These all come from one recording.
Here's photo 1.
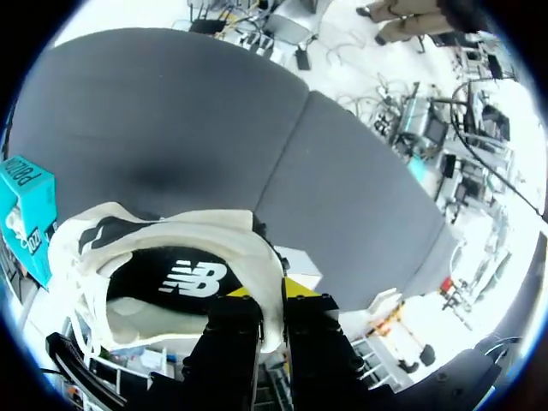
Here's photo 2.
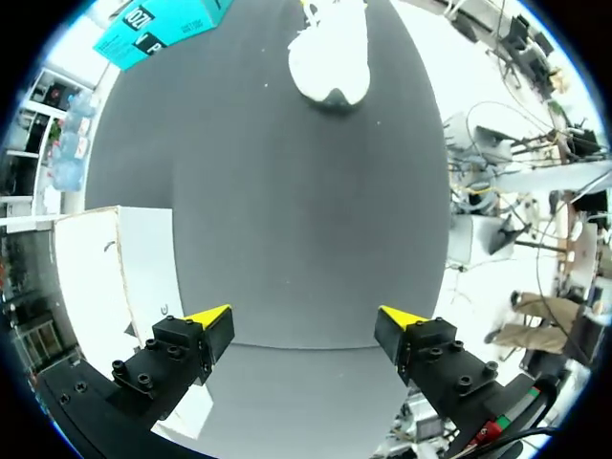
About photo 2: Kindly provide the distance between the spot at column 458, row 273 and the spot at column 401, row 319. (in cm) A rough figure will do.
132cm.

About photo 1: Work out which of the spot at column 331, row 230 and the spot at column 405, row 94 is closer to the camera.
The spot at column 331, row 230.

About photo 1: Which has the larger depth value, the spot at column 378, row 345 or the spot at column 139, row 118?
The spot at column 378, row 345.

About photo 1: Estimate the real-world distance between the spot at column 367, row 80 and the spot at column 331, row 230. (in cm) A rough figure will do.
137cm.

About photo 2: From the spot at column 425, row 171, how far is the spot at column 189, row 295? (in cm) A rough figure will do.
37cm.

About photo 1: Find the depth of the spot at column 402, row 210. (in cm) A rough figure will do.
56cm.

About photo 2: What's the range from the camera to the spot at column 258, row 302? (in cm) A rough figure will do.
24cm.

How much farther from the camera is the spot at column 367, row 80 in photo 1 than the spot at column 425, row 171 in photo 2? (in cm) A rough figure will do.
80cm.

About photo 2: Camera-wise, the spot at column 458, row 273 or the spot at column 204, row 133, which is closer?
The spot at column 204, row 133.

